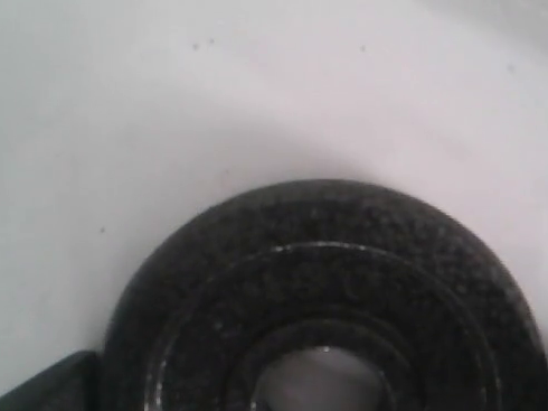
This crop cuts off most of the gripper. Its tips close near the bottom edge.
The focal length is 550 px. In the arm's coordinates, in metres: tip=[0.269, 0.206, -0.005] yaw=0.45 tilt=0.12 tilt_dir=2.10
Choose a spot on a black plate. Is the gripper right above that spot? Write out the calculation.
Black plate: at (428, 335)
Going straight down, the gripper lands at: (334, 391)
Offset right in the picture ≈ 0.017 m
Offset up in the picture ≈ 0.019 m
Picture right, in the arm's axes = (cos(yaw), sin(yaw)) = (cos(0.45), sin(0.45)) = (0.900, 0.435)
Picture up, in the arm's axes = (-sin(yaw), cos(yaw)) = (-0.435, 0.900)
Move = offset right × picture right + offset up × picture up = 0.017 × (0.900, 0.435) + 0.019 × (-0.435, 0.900) = (0.007, 0.024) m
New position = tip + move = (0.269, 0.206) + (0.007, 0.024) = (0.276, 0.230) m
Distance to move = √(0.007² + 0.024²) = 0.025 m
Lined up (within 0.02 m)? 0.025 ≥ 0.02, so no
